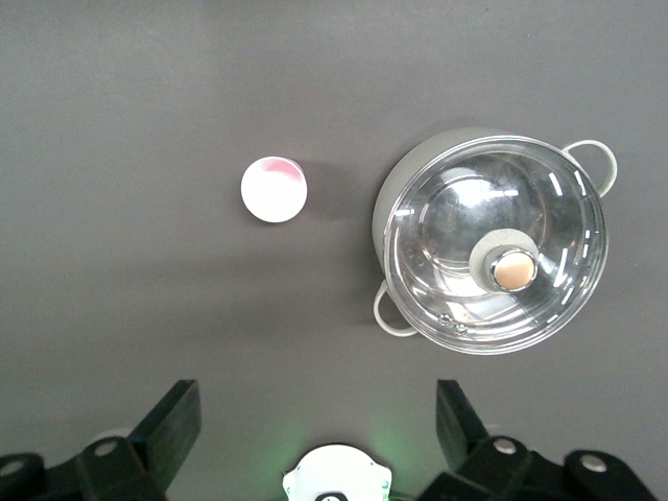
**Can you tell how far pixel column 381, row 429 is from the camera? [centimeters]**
Approximately 67.7 cm.

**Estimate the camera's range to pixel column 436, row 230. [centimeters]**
Approximately 52.0 cm.

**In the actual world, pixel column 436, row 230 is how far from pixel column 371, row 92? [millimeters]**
Approximately 194 mm.

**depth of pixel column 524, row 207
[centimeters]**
Approximately 50.5 cm.

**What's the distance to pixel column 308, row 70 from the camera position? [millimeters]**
Approximately 503 mm.

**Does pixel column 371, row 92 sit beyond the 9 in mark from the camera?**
Yes.

